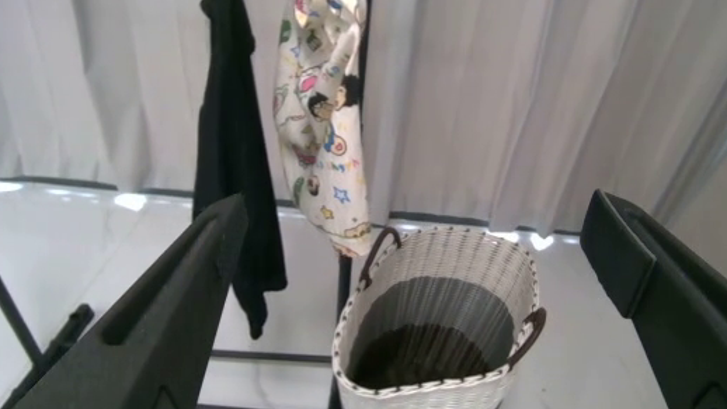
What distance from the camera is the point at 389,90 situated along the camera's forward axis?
1.536m

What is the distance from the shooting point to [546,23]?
4.792ft

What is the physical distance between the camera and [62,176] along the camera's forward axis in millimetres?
1815

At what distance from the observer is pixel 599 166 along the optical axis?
71.45 inches

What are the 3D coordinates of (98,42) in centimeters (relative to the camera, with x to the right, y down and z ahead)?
(-87.2, -53.3, 153.7)

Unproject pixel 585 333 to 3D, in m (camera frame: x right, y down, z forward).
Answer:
(0.730, 0.423, 1.446)

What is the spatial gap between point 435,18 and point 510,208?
81.8 centimetres

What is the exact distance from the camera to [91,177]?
1807mm

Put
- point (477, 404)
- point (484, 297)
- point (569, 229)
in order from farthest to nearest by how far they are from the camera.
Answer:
point (569, 229) > point (484, 297) > point (477, 404)

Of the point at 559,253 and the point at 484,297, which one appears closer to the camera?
the point at 484,297

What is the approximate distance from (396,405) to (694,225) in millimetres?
1244

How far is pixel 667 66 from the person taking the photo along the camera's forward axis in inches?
61.74

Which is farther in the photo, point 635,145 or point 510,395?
point 635,145

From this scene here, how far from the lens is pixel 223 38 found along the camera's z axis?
0.668 metres

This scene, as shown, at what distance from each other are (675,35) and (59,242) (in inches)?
86.37

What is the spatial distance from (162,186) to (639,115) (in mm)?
1868

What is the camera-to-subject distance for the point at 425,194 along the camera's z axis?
6.034ft

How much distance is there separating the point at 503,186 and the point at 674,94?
26.98 inches

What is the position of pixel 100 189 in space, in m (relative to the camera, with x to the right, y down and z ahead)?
(-1.020, -0.060, 1.797)

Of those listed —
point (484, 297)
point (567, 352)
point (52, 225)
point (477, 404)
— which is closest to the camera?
point (477, 404)

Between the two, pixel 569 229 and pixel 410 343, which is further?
pixel 569 229

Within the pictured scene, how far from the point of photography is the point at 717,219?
1299mm

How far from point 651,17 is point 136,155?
189.6 centimetres
